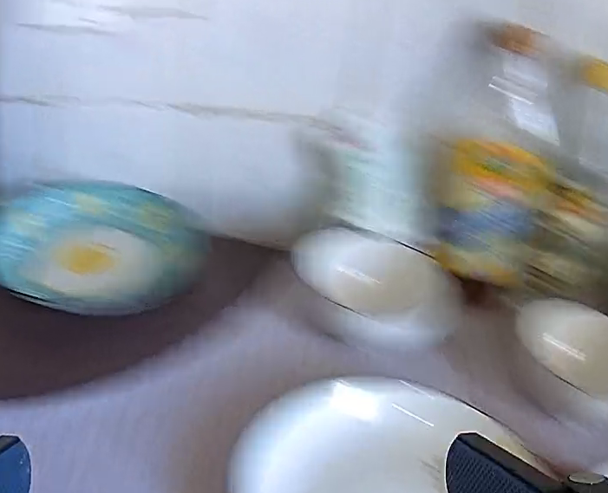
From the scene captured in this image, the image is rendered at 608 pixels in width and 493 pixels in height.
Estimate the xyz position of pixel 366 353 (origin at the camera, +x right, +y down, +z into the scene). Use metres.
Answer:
(0.052, 0.087, 0.524)

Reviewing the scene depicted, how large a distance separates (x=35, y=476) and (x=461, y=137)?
428 mm

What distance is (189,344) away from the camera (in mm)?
500

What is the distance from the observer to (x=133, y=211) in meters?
0.627

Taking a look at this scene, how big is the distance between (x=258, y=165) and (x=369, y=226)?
12.7 cm

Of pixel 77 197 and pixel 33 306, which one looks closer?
pixel 33 306

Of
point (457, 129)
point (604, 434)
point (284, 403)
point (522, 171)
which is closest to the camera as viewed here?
point (284, 403)

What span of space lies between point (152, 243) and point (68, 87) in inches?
7.03

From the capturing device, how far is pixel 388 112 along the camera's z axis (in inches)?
23.31

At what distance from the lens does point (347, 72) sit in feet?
1.886

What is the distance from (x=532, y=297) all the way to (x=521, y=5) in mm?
278

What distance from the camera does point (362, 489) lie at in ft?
1.314

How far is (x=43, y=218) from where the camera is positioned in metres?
0.601

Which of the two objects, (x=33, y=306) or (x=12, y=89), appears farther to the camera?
(x=12, y=89)

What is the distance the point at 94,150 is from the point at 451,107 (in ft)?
1.164

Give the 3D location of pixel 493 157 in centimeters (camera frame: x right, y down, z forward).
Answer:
(16.2, -7.7, 53.2)

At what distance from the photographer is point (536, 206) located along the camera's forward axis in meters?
0.573

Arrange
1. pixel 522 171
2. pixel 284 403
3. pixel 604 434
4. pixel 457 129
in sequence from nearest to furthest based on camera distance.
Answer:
pixel 284 403, pixel 604 434, pixel 522 171, pixel 457 129

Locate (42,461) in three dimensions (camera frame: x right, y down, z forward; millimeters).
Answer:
(-170, 140, 380)

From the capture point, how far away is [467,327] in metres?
0.573

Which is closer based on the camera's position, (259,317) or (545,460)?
(545,460)

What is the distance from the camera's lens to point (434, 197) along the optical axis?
607 mm

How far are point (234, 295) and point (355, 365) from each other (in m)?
0.128
